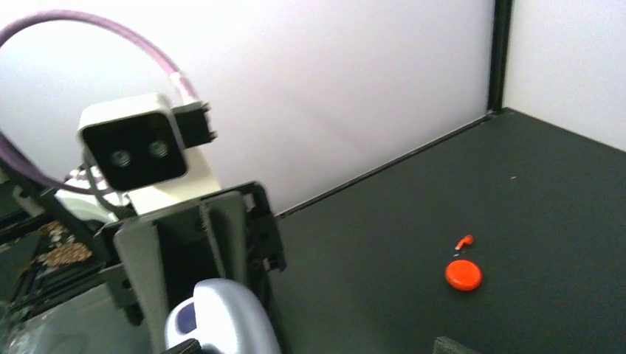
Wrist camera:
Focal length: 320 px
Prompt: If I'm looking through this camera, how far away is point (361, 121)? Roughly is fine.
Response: 77 centimetres

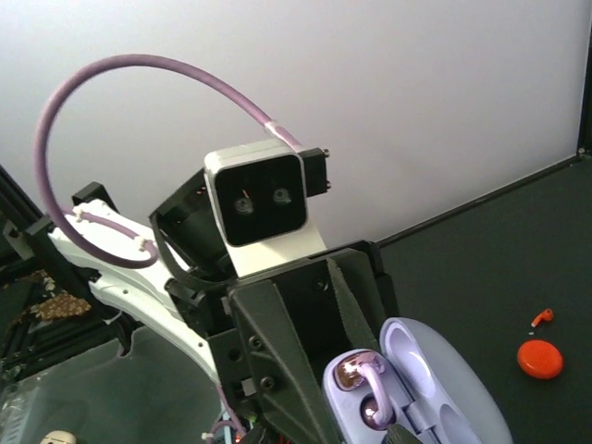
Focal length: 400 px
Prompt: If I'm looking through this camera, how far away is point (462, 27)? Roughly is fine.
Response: 65 centimetres

